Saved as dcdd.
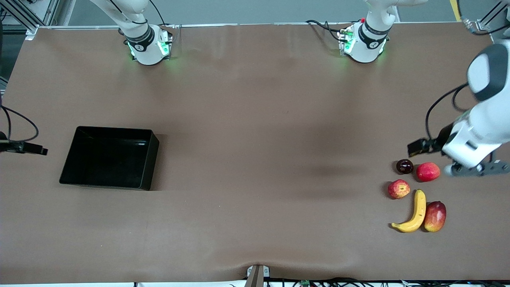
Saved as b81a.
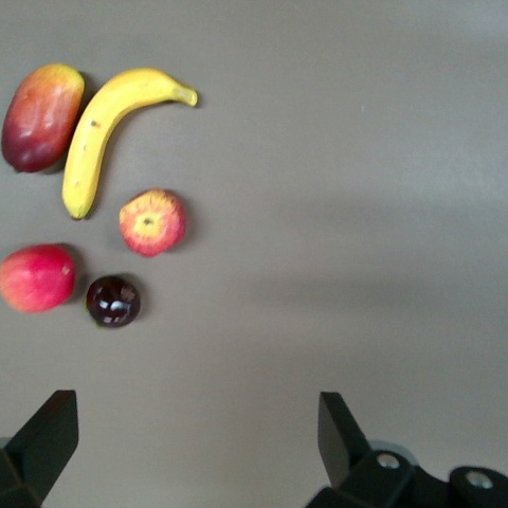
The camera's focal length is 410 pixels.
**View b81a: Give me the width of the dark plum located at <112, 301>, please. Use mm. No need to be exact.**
58 mm

